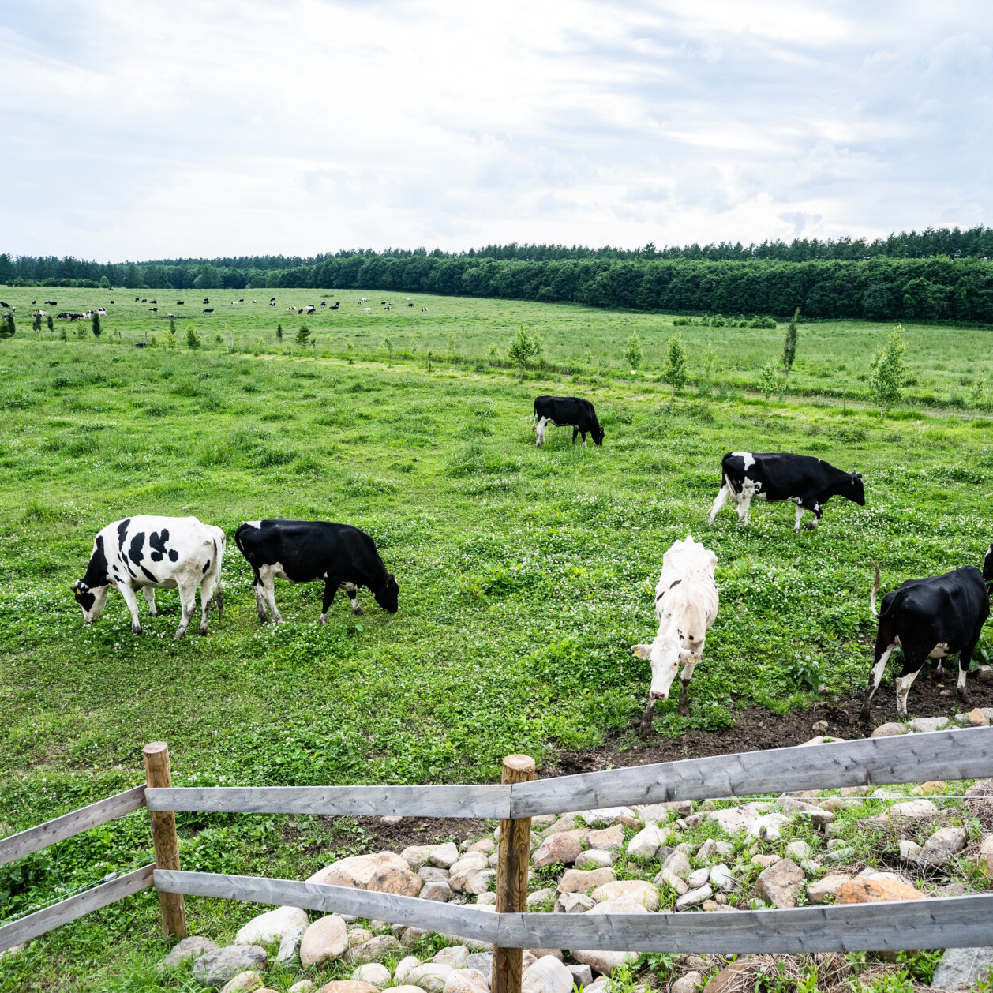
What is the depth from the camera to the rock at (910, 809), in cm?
568.0
